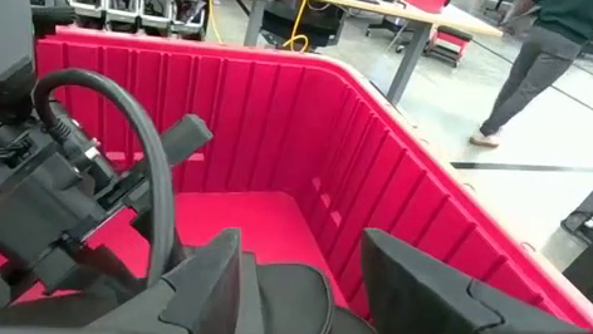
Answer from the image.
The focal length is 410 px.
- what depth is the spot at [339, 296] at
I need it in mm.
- Around 466 millimeters.
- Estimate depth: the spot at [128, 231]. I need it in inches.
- Around 18 inches.
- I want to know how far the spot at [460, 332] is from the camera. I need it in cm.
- Around 6 centimeters.
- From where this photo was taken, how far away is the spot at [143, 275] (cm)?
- Around 41 centimeters.
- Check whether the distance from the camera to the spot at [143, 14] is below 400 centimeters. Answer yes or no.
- Yes.
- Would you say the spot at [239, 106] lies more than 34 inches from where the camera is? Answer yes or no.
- No.
